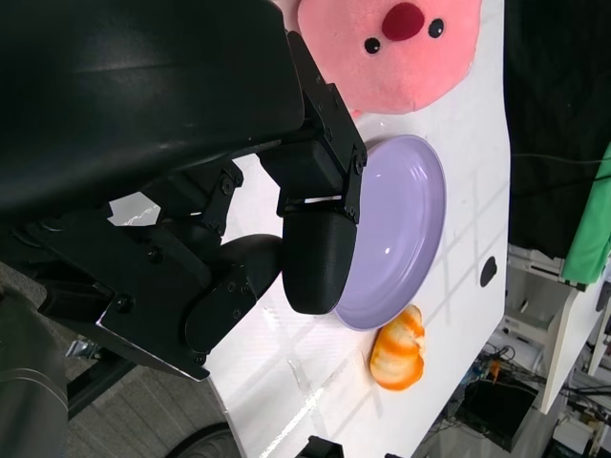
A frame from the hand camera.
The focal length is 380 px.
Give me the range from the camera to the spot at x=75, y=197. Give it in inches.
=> Looks like 2.4 in.
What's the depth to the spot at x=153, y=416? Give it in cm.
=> I'd say 106.1 cm.
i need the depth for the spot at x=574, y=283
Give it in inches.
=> I'd say 38.3 in.
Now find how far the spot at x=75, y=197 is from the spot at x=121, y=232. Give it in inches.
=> It comes to 0.8 in.
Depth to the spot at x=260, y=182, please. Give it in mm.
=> I'd estimate 279 mm.
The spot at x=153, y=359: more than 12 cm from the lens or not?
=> no
